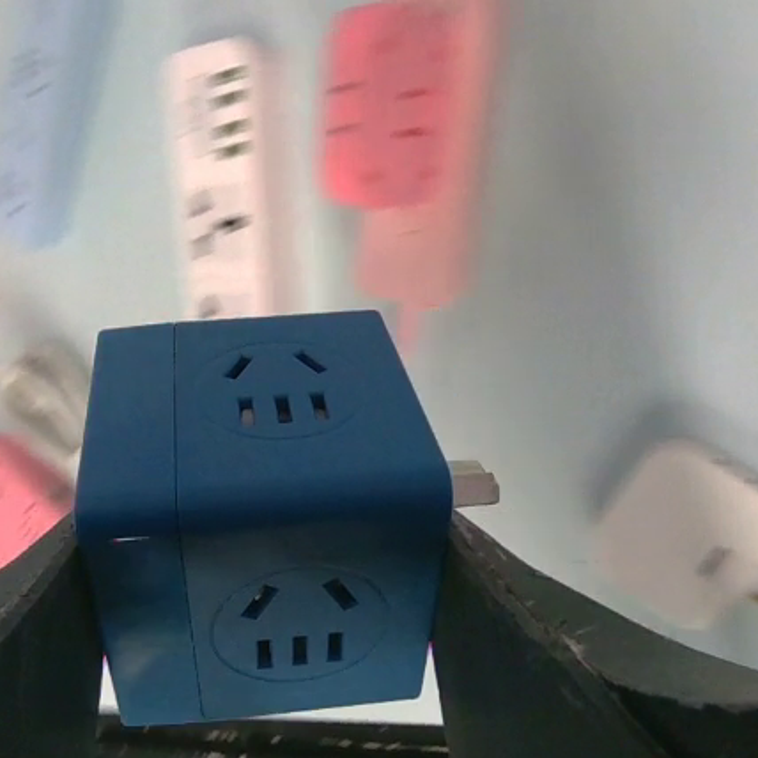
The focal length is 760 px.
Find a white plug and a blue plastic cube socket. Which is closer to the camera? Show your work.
White plug: pixel (698, 532), depth ≈ 28.5 cm
Blue plastic cube socket: pixel (266, 482), depth ≈ 11.7 cm
Compare the depths: 11.7 < 28.5
Closer: blue plastic cube socket
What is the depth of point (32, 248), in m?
0.454
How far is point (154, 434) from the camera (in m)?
0.126
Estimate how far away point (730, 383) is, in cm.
27.9
